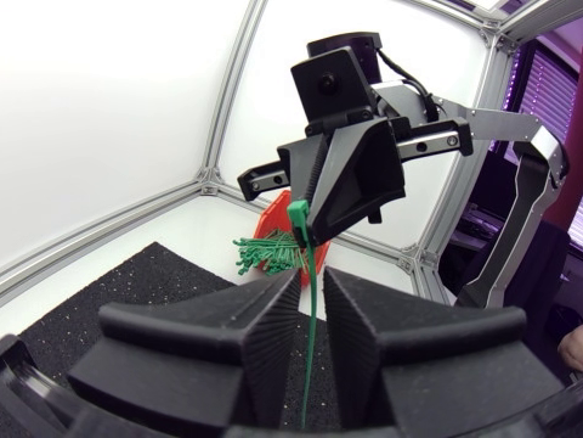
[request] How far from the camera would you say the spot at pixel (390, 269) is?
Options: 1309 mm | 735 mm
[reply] 735 mm
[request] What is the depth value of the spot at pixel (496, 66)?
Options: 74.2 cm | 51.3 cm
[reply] 51.3 cm
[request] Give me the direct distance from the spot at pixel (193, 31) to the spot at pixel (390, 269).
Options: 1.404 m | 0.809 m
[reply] 0.809 m
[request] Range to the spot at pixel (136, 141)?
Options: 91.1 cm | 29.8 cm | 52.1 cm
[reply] 52.1 cm
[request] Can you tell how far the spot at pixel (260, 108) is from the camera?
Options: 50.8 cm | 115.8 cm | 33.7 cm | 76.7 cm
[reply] 76.7 cm
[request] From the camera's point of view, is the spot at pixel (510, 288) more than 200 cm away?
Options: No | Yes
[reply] No
